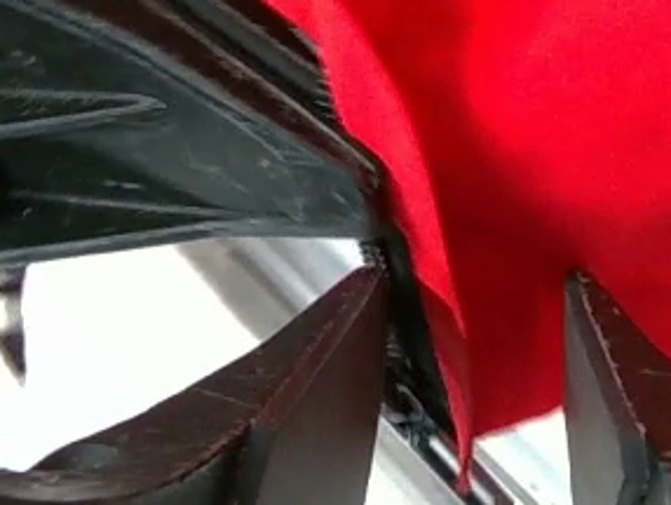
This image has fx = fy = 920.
- From the camera's point of view, how much farther is pixel [5, 431] than pixel [507, 492], in cm? Return JSON.
- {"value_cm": 25.9}
- Which one is more distant from the lens: pixel [482, 445] or pixel [235, 485]? Return JSON.
- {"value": "pixel [482, 445]"}
- Pixel [348, 372] closer than pixel [444, 207]? Return JSON.
- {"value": true}
- Pixel [3, 48]: more than 30 cm from the lens or not? Return JSON.
- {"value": false}
- Roughly how far is pixel [444, 207] from pixel [482, 445] in the actual scene, in cm? Return JSON.
- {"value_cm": 11.4}
- Based on this photo, what's the distance between pixel [3, 48] and pixel [235, 485], in cm? Return JSON.
- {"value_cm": 10.1}
